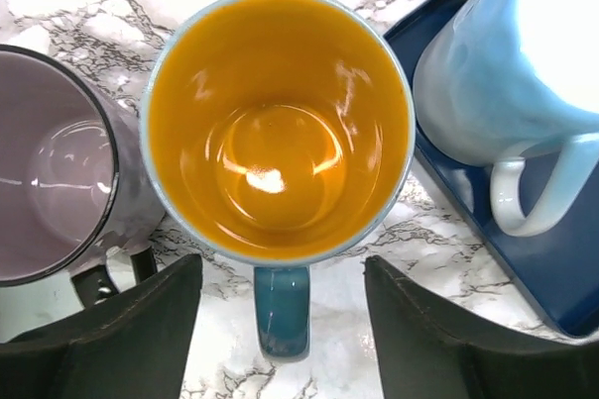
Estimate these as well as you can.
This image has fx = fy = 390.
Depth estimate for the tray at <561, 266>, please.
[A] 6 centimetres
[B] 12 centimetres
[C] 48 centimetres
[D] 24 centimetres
[D] 24 centimetres
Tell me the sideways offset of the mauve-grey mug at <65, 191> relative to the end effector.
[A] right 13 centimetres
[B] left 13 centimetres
[B] left 13 centimetres
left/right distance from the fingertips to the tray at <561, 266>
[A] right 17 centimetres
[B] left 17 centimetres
[A] right 17 centimetres
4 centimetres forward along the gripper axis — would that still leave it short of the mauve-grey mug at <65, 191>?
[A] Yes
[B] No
[A] Yes
